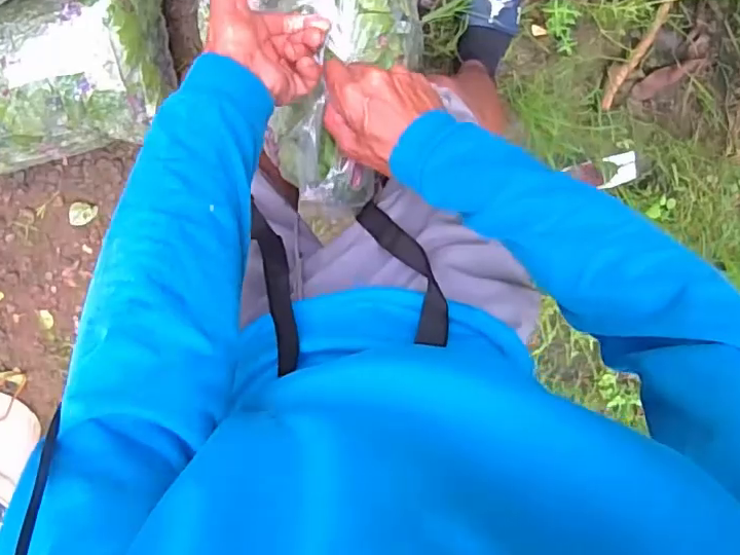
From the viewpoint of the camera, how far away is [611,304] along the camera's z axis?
1.112 ft

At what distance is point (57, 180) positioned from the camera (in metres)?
1.18

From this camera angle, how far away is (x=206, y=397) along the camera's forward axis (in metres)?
0.33

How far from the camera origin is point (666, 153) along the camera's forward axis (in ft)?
4.04

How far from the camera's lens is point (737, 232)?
4.495 feet

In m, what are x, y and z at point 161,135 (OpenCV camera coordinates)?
(-0.136, -0.093, 0.390)

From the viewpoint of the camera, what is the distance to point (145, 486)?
268 millimetres

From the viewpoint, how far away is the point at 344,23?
0.52 metres

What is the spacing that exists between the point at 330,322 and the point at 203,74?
22.3 centimetres

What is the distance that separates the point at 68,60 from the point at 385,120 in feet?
1.95

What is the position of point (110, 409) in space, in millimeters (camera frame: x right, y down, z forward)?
(-134, 68, 303)

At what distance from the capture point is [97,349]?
310 millimetres

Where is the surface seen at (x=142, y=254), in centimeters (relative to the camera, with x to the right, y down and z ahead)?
(-12.9, -1.3, 34.3)

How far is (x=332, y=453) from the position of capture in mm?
283

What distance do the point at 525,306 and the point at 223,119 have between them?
0.980ft
